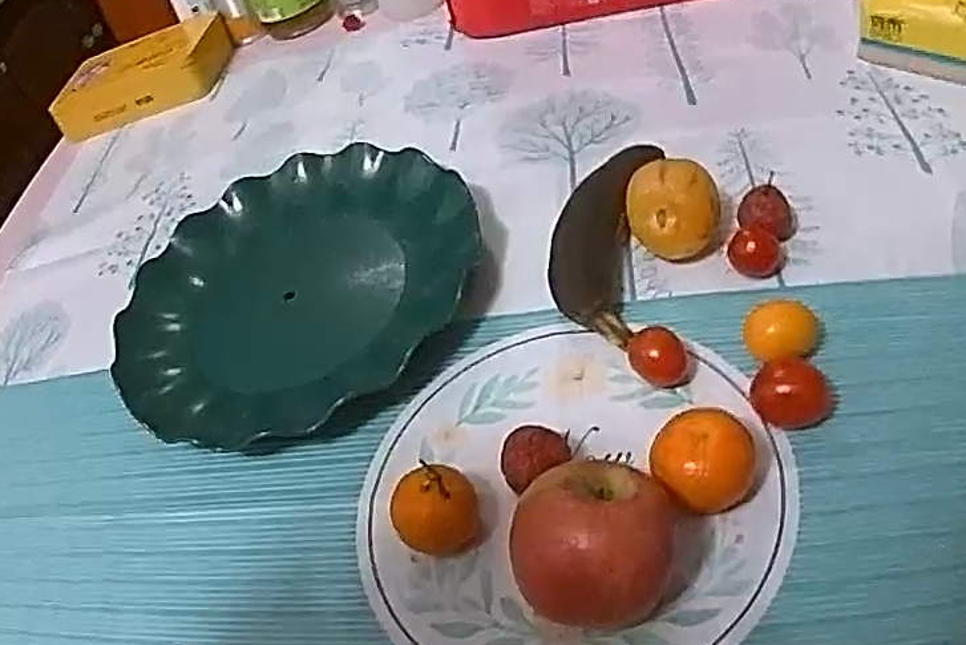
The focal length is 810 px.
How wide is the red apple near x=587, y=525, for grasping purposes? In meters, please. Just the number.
0.062
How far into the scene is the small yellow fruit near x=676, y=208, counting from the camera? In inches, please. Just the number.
16.3
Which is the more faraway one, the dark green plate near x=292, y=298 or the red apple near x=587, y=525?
dark green plate
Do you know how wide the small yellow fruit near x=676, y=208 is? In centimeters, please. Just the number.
5.1
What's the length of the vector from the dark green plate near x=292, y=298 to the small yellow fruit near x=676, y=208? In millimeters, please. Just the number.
235
